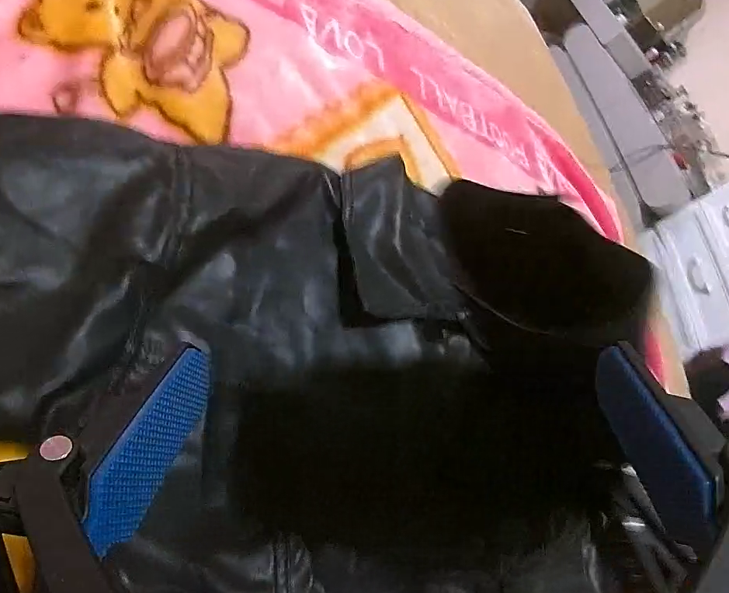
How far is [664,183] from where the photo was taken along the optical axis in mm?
1509

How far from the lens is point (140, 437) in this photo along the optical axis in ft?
0.28

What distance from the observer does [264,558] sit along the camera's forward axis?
0.702ft

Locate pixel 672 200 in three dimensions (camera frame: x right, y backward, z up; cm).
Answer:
(114.1, -148.4, 32.0)

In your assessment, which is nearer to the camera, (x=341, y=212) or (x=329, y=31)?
(x=341, y=212)

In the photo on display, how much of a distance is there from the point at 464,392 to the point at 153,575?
0.26m

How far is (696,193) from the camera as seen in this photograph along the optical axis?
4.799ft

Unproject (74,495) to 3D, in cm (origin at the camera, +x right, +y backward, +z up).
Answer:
(-5.0, -6.7, -3.6)

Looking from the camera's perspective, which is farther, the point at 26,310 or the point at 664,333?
the point at 664,333

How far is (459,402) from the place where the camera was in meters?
0.35

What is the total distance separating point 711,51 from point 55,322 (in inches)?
105.44

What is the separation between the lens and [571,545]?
36.0 cm

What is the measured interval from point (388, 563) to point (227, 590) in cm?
10.1

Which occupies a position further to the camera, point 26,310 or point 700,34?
point 700,34

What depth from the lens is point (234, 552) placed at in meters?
0.20

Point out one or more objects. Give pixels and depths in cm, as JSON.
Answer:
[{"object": "pink cartoon blanket", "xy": [105, 33], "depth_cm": 26.6}, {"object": "black leather jacket", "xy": [183, 266], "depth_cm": 23.6}]

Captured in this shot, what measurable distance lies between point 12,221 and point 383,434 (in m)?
0.24

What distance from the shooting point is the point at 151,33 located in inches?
11.92
